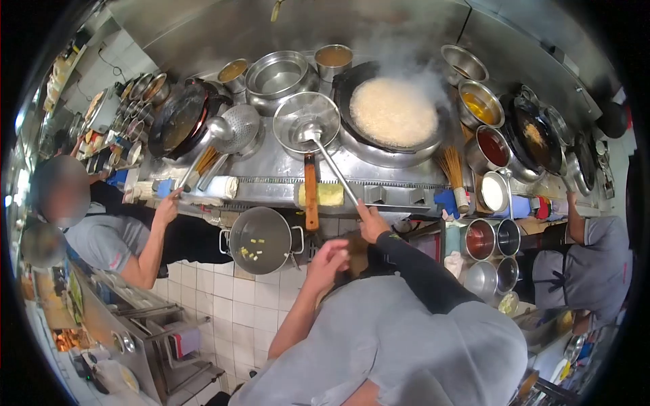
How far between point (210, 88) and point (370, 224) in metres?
1.024

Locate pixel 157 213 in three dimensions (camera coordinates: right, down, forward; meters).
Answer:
(-0.578, 0.036, 0.546)

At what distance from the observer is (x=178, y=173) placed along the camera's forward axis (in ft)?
3.057

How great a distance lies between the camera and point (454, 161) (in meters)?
0.721

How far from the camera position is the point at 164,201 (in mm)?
571

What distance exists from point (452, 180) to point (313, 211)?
54.5cm

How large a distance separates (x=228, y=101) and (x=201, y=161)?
1.302ft

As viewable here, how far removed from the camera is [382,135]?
2.318 feet

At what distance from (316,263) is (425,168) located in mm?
632

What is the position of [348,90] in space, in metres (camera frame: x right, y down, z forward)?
(0.093, -0.454, 0.755)

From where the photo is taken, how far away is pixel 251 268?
897 millimetres

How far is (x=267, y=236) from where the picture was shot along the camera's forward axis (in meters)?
0.982

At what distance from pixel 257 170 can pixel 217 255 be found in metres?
0.491

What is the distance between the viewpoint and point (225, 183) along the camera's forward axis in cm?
74.8

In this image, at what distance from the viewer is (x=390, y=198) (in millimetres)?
714

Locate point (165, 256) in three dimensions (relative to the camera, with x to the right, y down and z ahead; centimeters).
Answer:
(-77.4, 26.2, 76.5)

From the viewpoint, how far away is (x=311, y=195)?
685mm

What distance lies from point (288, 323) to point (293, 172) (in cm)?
60.3
